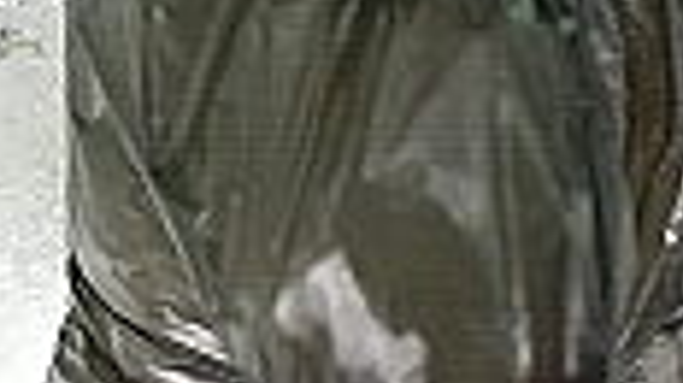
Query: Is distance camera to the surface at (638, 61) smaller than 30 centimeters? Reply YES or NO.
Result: YES.
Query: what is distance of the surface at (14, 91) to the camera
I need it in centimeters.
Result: 64.5
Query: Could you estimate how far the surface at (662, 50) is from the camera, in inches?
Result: 5.2
